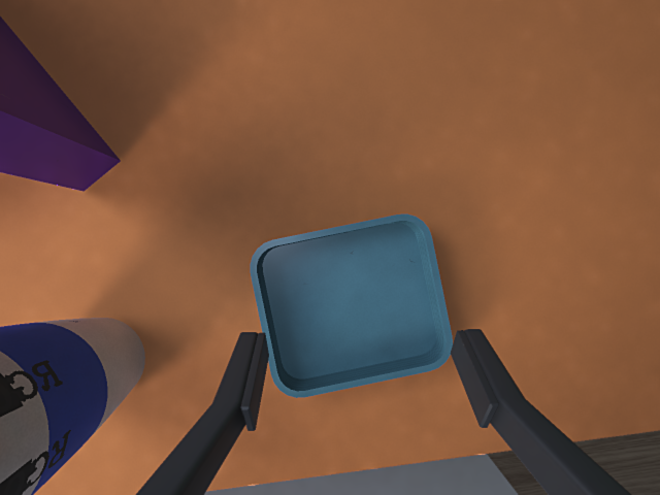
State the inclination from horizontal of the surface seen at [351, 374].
89 deg
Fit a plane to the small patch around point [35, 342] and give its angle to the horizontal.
85 deg
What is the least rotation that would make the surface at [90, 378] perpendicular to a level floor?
6 deg
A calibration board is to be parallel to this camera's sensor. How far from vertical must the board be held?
89 deg
